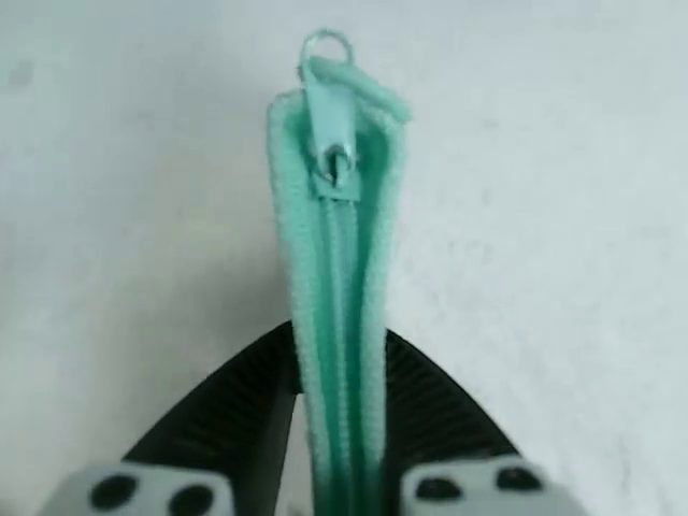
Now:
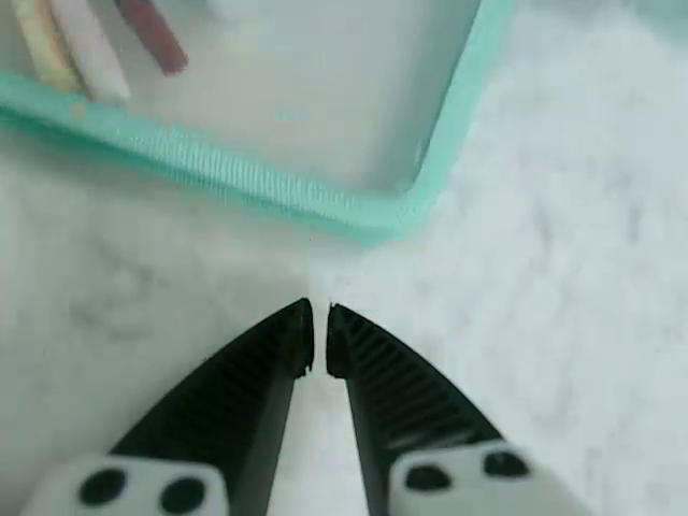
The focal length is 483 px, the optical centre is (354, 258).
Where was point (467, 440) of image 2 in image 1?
on the gripper
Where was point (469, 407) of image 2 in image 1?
on the gripper
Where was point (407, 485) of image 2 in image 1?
on the gripper
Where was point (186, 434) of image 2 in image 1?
on the gripper
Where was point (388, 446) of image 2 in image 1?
on the gripper
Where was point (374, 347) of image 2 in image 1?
on the gripper
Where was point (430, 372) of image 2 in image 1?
on the gripper
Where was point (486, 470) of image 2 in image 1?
on the gripper
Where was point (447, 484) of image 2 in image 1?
on the gripper
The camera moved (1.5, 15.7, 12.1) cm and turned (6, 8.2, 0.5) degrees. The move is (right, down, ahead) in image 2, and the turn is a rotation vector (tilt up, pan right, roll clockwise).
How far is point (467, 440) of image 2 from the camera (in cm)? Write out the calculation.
In image 1: it moves with the camera, so can't triangulate
Depth by eye ≈ 8.8 cm
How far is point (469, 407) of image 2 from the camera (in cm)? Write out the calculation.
In image 1: it moves with the camera, so can't triangulate
Depth by eye ≈ 9.8 cm
